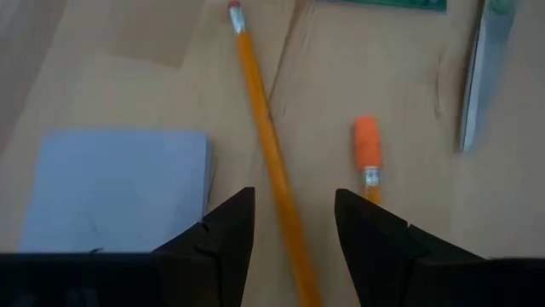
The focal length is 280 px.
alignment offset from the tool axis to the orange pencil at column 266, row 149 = Left: 0.014 m; up: 0.016 m.
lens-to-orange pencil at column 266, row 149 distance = 0.123 m.
